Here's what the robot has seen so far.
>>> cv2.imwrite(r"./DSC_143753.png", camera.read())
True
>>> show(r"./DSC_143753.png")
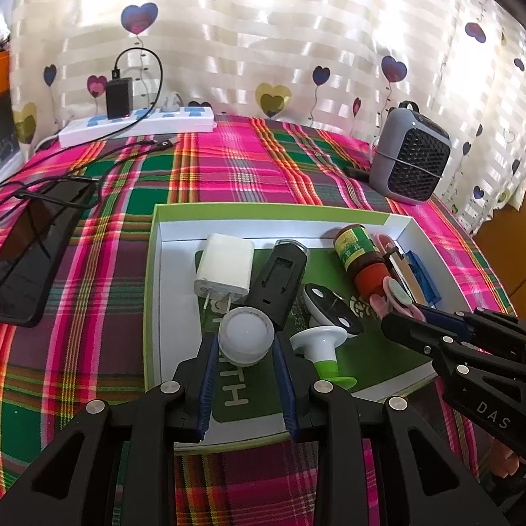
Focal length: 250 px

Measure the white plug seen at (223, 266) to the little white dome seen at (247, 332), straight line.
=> 0.05m
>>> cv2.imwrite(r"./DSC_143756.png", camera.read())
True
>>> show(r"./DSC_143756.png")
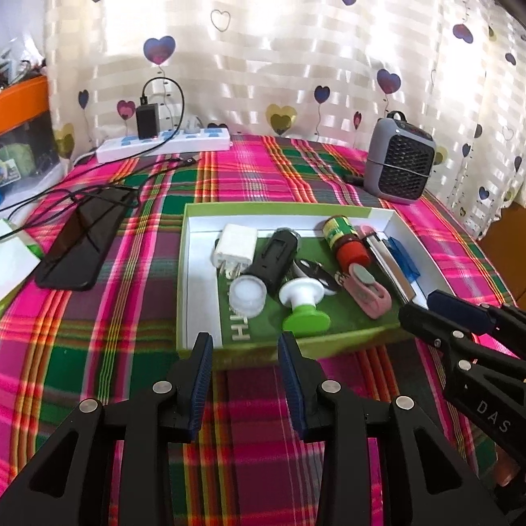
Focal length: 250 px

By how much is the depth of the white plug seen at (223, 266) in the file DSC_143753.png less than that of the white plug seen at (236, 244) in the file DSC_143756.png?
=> 0.06m
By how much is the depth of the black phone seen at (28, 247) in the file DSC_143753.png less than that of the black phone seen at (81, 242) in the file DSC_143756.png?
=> 0.07m
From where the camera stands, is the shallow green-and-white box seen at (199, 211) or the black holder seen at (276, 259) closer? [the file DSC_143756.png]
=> the black holder
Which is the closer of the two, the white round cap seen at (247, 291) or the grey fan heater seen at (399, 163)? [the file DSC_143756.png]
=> the white round cap
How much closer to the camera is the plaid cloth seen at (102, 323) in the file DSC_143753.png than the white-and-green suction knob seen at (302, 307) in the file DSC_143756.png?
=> 0.03m
